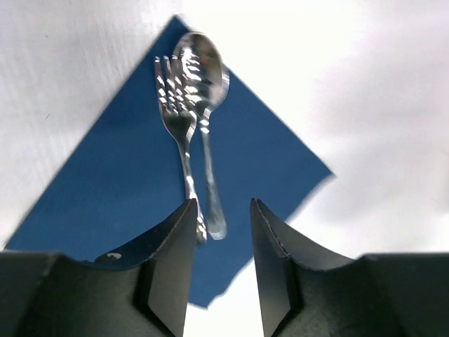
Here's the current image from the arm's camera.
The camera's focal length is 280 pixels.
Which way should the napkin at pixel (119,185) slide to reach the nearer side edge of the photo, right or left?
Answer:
Left.
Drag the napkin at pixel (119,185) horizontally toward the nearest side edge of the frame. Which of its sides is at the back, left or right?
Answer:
Right.
